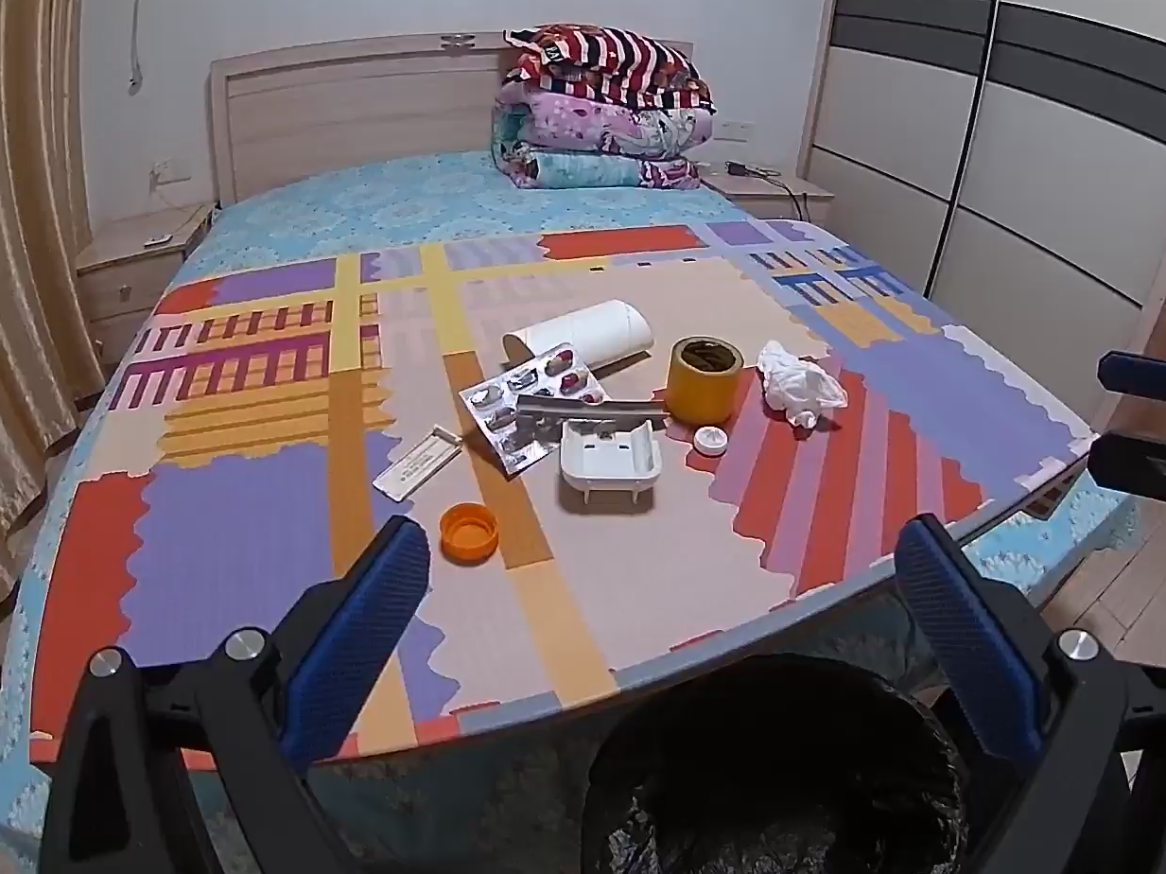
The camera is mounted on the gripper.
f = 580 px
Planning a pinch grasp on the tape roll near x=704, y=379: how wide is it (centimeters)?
4.8 cm

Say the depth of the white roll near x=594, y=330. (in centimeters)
41.1 cm

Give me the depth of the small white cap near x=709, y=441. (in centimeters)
36.0 cm

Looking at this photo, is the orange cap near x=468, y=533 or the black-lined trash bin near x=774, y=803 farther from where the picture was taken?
the black-lined trash bin

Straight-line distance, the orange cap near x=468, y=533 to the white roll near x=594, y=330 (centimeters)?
17.9 cm

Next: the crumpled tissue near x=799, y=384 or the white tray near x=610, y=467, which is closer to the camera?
the white tray

